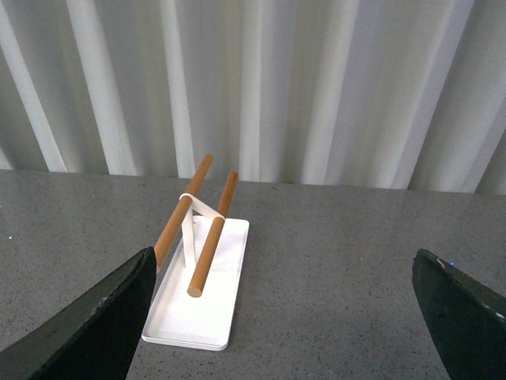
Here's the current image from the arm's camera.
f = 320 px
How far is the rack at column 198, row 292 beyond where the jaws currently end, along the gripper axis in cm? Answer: 14.1 centimetres
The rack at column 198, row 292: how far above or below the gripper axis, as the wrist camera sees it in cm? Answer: down 16.6 centimetres
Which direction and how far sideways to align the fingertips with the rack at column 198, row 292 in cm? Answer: left 6.2 centimetres
